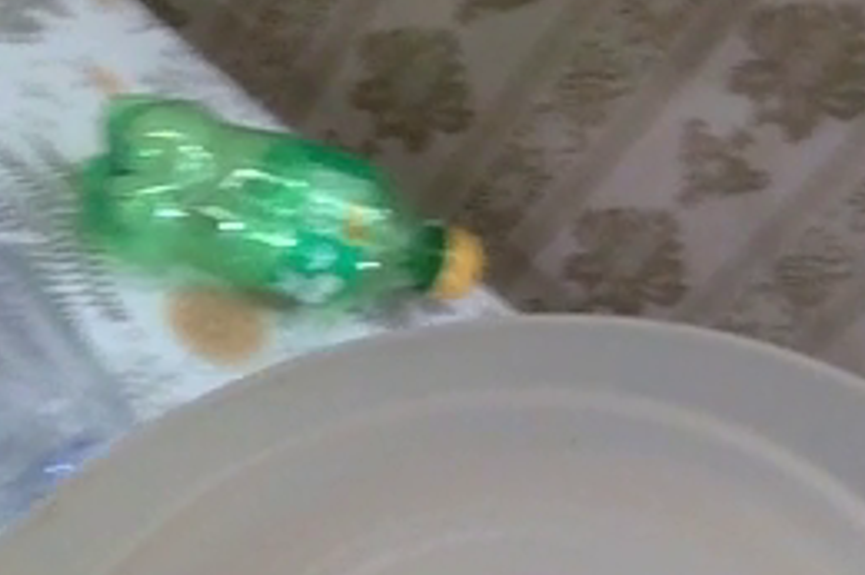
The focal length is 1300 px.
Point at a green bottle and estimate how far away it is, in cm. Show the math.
Position in the image: (187, 191)
Endpoints: (89, 166), (480, 263)
Size in the image = √((480 − 89)² + (263 − 166)²) = 403 px
Physical size ≈ 16.0 cm
Depth = focal length × physical size ÷ size in the image = 1300 × 16.0 ÷ 403 = 51.6 cm
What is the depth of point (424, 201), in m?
0.682
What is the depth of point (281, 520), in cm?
7.5
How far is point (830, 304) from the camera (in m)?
0.636
